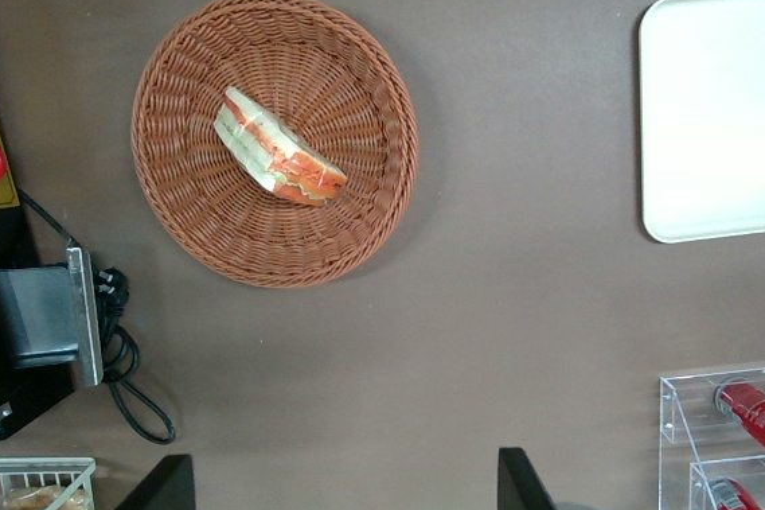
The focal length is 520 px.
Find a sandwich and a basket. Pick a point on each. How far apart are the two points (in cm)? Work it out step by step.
Sandwich: pixel (280, 151), depth ≈ 46.9 cm
Basket: pixel (340, 211), depth ≈ 58.5 cm
Offset across the image ≈ 5.5 cm
Depth offset = 58.5 - 46.9 = 11.6 cm
Straight-line distance = sqrt(offset across the image^2 + depth offset^2) = sqrt(5.5^2 + 11.6^2) = 12.8 cm
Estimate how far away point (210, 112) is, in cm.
56.1
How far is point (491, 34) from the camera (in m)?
0.56
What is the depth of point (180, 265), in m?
0.61
